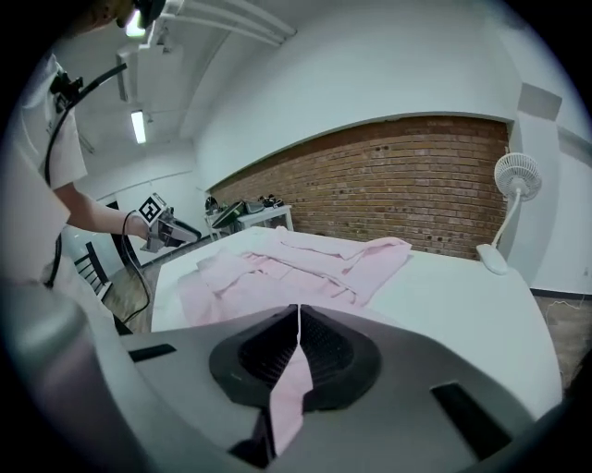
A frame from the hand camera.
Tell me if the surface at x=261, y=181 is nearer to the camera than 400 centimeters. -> Yes.
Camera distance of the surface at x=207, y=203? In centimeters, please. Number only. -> 267.9
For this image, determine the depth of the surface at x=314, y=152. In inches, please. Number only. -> 52.7
